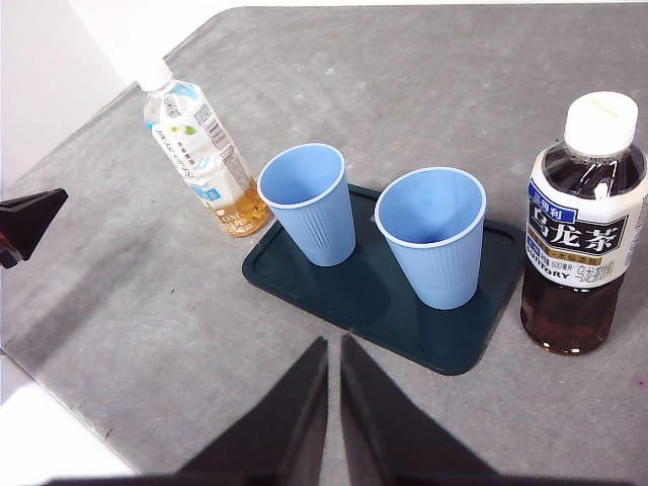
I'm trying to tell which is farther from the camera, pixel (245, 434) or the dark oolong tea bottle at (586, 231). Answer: the dark oolong tea bottle at (586, 231)
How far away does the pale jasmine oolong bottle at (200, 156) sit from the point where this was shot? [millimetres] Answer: 449 millimetres
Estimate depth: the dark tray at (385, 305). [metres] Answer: 0.422 metres
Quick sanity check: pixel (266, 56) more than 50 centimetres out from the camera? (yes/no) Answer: yes
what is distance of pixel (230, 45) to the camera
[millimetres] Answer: 865 millimetres
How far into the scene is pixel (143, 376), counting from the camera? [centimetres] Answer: 45.3 centimetres
